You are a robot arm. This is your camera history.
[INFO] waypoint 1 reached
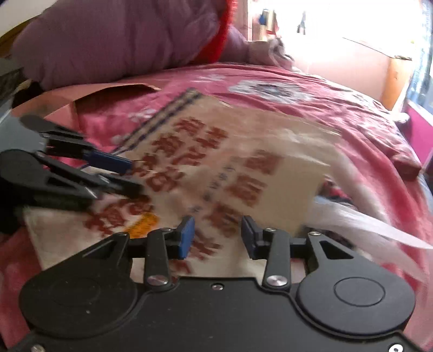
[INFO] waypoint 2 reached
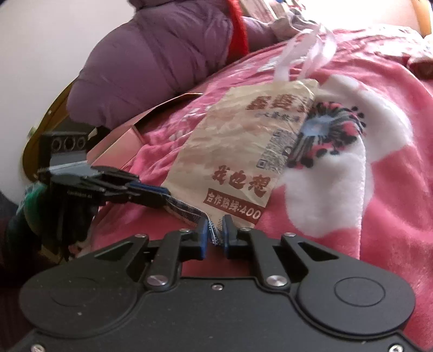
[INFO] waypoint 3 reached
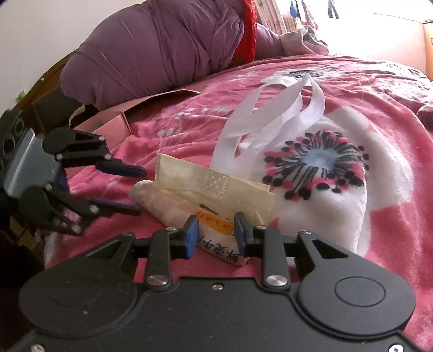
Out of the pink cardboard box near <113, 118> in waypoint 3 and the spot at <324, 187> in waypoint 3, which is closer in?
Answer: The spot at <324, 187> in waypoint 3.
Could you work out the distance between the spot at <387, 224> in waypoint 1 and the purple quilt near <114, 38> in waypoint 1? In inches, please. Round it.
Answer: 29 inches.
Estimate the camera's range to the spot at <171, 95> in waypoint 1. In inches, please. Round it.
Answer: 16 inches.
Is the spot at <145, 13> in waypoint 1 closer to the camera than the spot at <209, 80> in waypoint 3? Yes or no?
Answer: Yes.
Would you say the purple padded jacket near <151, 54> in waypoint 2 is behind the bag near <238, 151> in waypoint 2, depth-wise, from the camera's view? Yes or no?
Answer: Yes.
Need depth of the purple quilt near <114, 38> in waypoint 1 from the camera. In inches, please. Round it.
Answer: 18 inches.
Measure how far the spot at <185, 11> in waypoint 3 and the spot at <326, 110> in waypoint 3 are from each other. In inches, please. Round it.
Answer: 26 inches.
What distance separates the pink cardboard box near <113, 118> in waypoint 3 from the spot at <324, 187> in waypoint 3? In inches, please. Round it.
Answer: 16 inches.
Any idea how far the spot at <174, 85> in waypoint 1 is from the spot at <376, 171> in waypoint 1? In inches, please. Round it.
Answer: 19 inches.
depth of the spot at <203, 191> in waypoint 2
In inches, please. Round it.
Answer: 8 inches.
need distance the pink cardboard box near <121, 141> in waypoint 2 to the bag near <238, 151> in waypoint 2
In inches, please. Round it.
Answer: 13 inches.
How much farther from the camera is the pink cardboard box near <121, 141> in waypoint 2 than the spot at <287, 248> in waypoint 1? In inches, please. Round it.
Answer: 14 inches.
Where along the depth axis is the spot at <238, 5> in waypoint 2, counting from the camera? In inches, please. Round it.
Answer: 26 inches.
